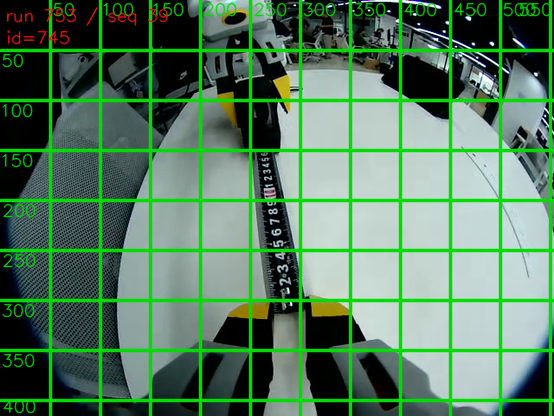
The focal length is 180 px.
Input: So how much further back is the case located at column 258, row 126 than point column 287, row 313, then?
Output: 68 mm
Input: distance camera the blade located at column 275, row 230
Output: 146 mm
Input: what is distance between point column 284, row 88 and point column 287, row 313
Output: 228 mm
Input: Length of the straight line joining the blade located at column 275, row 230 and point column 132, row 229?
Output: 184 mm
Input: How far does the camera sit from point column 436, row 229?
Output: 143 mm
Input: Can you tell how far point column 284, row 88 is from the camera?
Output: 184 mm
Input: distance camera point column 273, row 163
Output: 188 mm
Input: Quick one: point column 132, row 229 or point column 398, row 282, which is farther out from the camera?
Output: point column 132, row 229
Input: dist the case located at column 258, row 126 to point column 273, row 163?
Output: 44 mm
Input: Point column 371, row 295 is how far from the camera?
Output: 121 mm
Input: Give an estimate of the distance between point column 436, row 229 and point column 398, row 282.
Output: 80 mm
